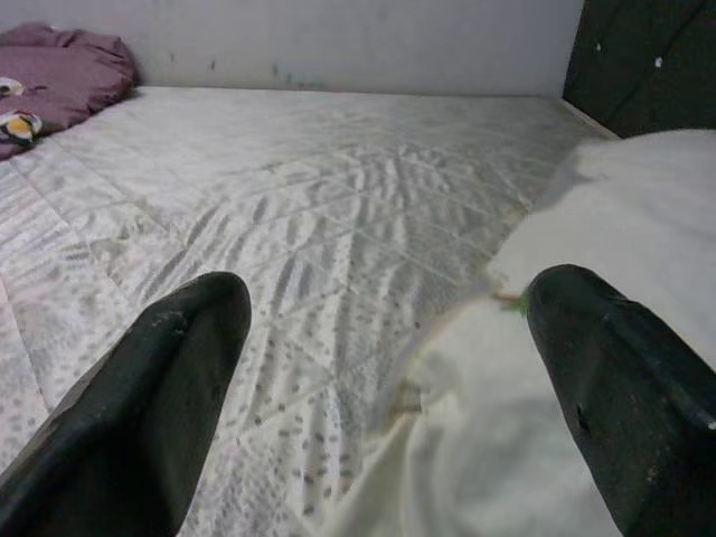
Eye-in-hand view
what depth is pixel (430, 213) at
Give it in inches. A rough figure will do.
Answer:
Approx. 27 inches.
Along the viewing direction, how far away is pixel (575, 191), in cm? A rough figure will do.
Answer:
Approx. 39 centimeters.
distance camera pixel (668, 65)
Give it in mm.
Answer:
Approx. 839 millimeters.
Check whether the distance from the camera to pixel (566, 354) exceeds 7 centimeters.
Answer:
Yes.
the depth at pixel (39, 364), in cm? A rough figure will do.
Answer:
Approx. 41 centimeters.
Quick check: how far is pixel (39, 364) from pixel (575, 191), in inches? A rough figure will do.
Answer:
Approx. 20 inches.
